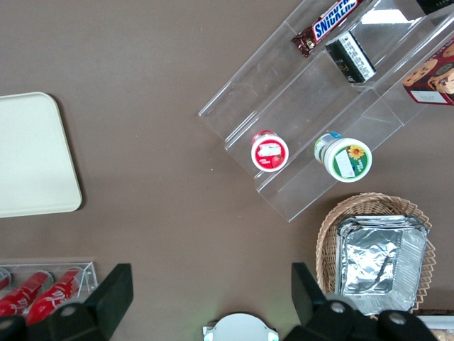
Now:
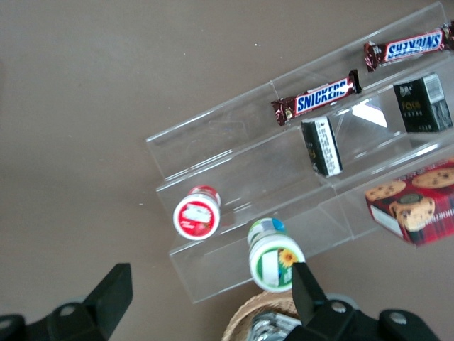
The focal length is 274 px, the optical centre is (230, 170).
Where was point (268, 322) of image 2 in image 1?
[351, 223]
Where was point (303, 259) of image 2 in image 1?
[368, 149]
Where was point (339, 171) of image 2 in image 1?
[373, 73]
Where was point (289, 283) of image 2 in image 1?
[364, 170]
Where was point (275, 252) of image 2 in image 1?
[344, 151]
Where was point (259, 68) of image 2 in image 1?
[270, 14]
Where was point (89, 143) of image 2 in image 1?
[153, 135]
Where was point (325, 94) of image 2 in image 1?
[338, 12]
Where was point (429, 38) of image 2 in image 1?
out of view
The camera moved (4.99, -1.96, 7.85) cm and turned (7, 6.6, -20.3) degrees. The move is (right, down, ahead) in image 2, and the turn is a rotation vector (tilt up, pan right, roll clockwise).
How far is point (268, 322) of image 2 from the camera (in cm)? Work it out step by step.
Same point in image 1: (351, 223)
Lens distortion: small
Corrected for the turn = (351, 223) rotated by (-7, -6.6, 20.3) degrees = (288, 289)
Disparity in y = 289 - 322 = -33 px
Pixels from centre = 289 - 170 = 119 px
Depth = (focal length · move down - pixels from centre · move ahead) / disparity = (274 · (-1.96) - 119 · 7.85) / (-33) = (-537.04 - 934.15) / (-33) = -1471.19 / (-33) = 44.6 cm
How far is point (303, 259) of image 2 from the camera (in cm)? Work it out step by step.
Same point in image 1: (368, 149)
Lens distortion: small
Corrected for the turn = (368, 149) rotated by (-7, -6.6, 20.3) degrees = (325, 224)
Disparity in y = 224 - 259 = -35 px
Pixels from centre = 224 - 170 = 54 px
Depth = (focal length · move down - pixels from centre · move ahead) / disparity = (274 · (-1.96) - 54 · 7.85) / (-35) = (-537.04 - 423.9) / (-35) = -960.94 / (-35) = 27.5 cm
